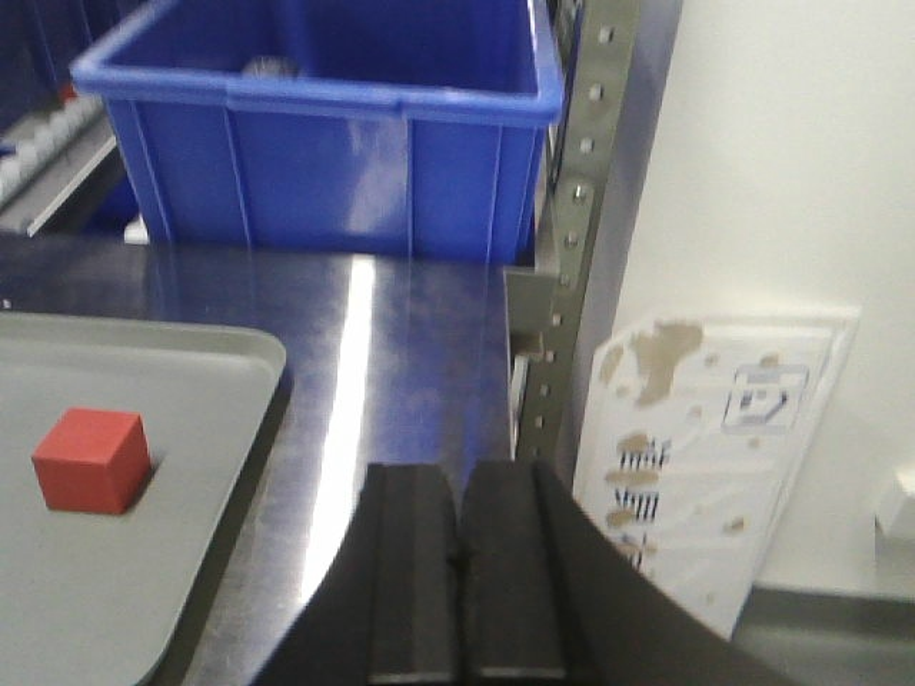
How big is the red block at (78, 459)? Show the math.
True size ≈ 5.3 cm
Edges: (33, 456), (150, 465)
Size in the image = √((150 - 33)² + (465 - 456)²) = 117 px
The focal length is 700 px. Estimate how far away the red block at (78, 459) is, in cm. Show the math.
Depth = focal length · true size / size in the image = 700 · 5.3 / 117 = 31.7 cm
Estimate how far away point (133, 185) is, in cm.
55.5
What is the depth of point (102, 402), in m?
0.40
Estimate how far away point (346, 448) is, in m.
0.39
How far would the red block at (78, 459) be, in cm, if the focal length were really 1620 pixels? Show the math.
Depth = focal length · true size / size in the image = 1620 · 5.3 / 117 = 73.4 cm
